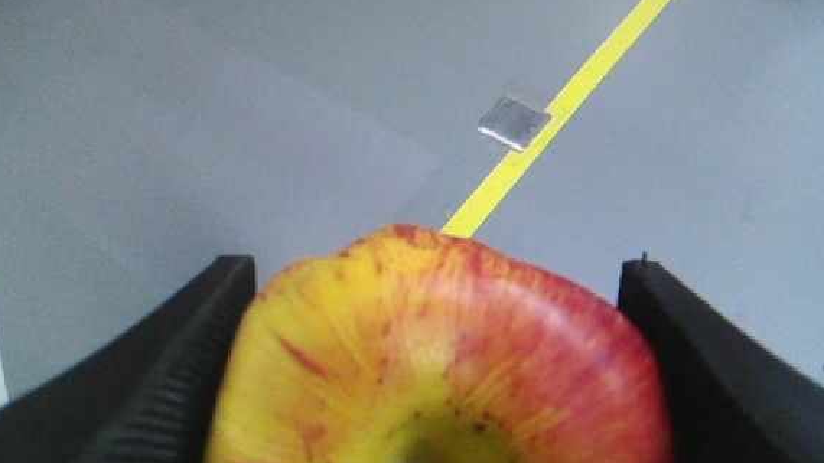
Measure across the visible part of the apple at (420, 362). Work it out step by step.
Physical size ~ 5.1 cm
Opposite edges: (230, 362), (655, 362)
Apparent size = 655 - 230 = 425 px
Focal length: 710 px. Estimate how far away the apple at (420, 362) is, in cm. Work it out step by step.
Depth = focal length * physical size / apparent size = 710 * 5.1 / 425 = 8.5 cm
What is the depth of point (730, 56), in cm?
149.1
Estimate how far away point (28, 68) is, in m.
1.82
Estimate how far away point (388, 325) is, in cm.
9.5
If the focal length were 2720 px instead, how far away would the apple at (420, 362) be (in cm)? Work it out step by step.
Depth = focal length * physical size / apparent size = 2720 * 5.1 / 425 = 32.6 cm
